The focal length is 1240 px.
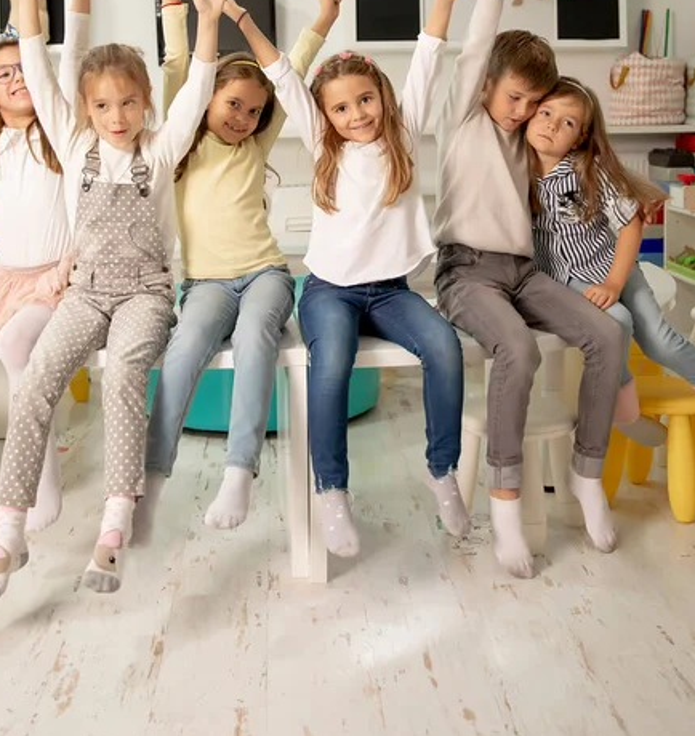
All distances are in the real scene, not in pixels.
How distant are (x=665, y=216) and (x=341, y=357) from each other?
2.70m

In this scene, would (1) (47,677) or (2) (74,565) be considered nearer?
(1) (47,677)

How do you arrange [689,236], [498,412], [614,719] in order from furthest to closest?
[689,236] → [498,412] → [614,719]

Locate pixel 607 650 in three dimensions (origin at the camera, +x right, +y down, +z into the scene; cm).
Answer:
(42, 45, 200)

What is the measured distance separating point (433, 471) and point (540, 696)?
1.75ft

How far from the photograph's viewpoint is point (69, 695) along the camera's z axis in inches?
73.5

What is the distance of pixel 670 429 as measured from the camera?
2593mm

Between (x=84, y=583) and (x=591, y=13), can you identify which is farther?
(x=591, y=13)

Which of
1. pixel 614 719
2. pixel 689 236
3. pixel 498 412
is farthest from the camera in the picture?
pixel 689 236

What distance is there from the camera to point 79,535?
257 centimetres

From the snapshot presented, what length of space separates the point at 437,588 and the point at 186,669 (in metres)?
0.53

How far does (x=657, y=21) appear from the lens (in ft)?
15.9

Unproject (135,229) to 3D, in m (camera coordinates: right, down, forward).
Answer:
(-0.41, -0.27, 2.36)

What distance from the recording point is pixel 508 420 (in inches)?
90.0

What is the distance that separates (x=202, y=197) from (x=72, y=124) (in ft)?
0.96

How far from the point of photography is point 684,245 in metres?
4.57

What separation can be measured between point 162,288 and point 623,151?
3.07 m

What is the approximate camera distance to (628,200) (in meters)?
2.52

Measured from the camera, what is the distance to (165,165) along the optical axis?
2395 millimetres

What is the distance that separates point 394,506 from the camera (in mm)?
2734

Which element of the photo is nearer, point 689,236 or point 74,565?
point 74,565

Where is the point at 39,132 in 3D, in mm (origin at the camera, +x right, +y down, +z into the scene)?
(-630, -482, 2508)

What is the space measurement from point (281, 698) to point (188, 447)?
4.78 feet
